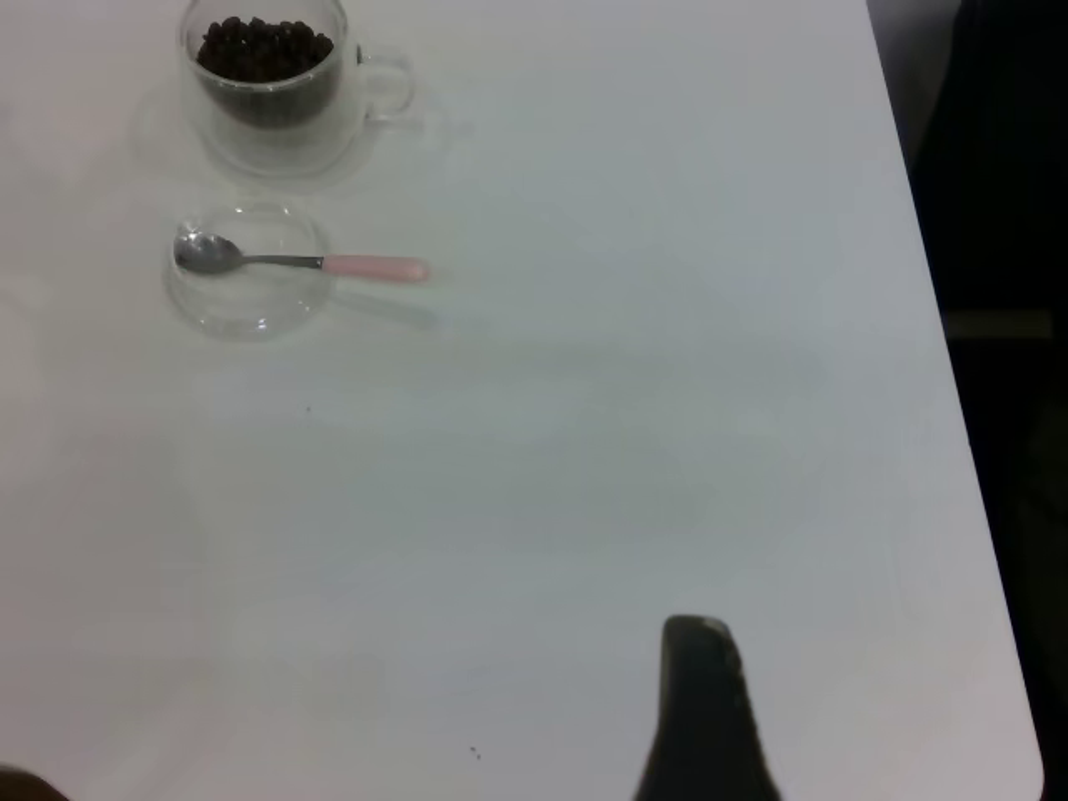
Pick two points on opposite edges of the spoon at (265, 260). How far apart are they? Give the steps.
Actual span ≈ 13.2 cm
Opposite edges: (175, 249), (418, 280)
Apparent span = sqrt((418 - 175)^2 + (280 - 249)^2) = 245 px
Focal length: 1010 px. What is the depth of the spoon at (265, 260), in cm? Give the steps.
Depth = focal length * actual span / apparent span = 1010 * 13.2 / 245 = 54.4 cm
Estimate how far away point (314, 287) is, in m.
0.545
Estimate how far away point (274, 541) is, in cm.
47.7
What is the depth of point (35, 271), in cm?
53.9
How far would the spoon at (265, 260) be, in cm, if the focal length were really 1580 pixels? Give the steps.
Depth = focal length * actual span / apparent span = 1580 * 13.2 / 245 = 85.1 cm
